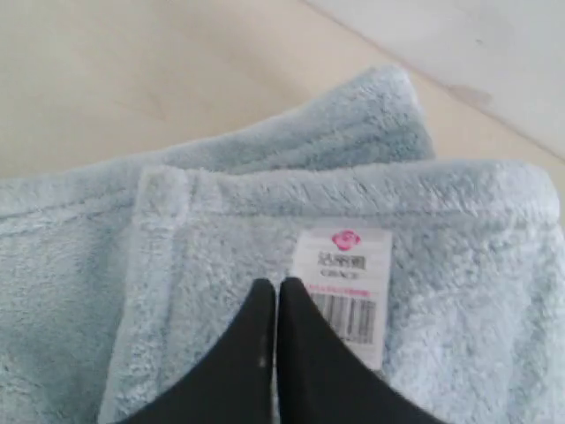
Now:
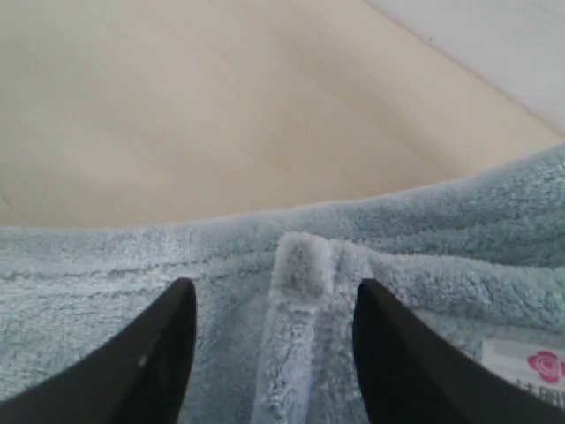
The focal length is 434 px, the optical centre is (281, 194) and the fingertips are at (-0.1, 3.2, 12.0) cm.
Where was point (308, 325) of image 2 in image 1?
[166, 239]
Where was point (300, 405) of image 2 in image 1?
[162, 301]
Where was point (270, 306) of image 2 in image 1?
[133, 228]
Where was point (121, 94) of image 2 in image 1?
out of view
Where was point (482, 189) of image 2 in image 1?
[307, 114]
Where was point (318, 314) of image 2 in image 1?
[175, 229]
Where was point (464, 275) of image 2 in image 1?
[288, 181]
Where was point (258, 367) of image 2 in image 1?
[126, 278]
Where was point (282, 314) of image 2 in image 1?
[143, 232]
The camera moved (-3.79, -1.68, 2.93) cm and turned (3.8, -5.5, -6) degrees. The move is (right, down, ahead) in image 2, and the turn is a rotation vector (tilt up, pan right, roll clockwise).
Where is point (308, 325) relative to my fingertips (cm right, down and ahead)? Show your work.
In image 1: (166, 239)
Lens distortion: small
Corrected for the turn = (166, 239) rotated by (-3.8, 5.5, 6) degrees = (203, 257)
Shift in x = 203 - 308 = -105 px
Pixels from centre = 203 - 281 = -78 px
Depth = (focal length × move right - pixels from centre × move ahead) / shift = (434 × (-3.79) - (-78) × 2.93) / (-105) = (-1644.86 - (-228.54)) / (-105) = -1416.32 / (-105) = 13.5 cm
Right of the camera = (x - centre x) × depth / focal length = (308 - 281) × 13.5 / 434 = 0.8 cm
Down from the camera = (y - centre y) × depth / focal length = (325 - 194) × 13.5 / 434 = 4.1 cm
Offset = (right, down, depth) - fingertips = (0.8, 4.1, 13.5) - (-0.1, 3.2, 12.0) = (0.9, 0.9, 1.5) cm
Would the fingertips close on that exact spot? maybe
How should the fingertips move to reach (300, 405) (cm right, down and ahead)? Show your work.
In image 1: (162, 301)
Lens distortion: small
Corrected for the turn = (162, 301) rotated by (-3.8, 5.5, 6) degrees = (192, 318)
Shift in x = 192 - 300 = -108 px
Pixels from centre = 192 - 281 = -89 px
Depth = (focal length × move right - pixels from centre × move ahead) / shift = (434 × (-3.79) - (-89) × 2.93) / (-108) = (-1644.86 - (-260.77)) / (-108) = -1384.09 / (-108) = 12.8 cm
Right of the camera = (x - centre x) × depth / focal length = (300 - 281) × 12.8 / 434 = 0.6 cm
Down from the camera = (y - centre y) × depth / focal length = (405 - 194) × 12.8 / 434 = 6.2 cm
Offset = (right, down, depth) - fingertips = (0.6, 6.2, 12.8) - (-0.1, 3.2, 12.0) = (0.7, 3.0, 0.8) cm
Would the fingertips close on that exact spot? no
